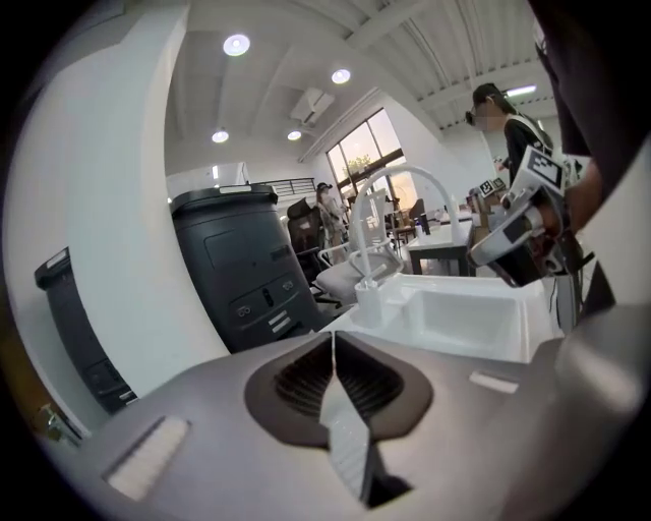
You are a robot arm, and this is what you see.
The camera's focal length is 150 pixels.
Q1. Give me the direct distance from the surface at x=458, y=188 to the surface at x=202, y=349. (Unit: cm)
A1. 474.0 cm

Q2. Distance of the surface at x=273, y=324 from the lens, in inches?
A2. 23.6 in

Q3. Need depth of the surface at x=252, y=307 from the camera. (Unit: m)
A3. 0.556 m

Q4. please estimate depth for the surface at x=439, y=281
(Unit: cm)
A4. 41.1 cm

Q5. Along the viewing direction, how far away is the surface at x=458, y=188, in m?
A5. 2.891 m

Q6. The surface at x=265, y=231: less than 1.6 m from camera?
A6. Yes

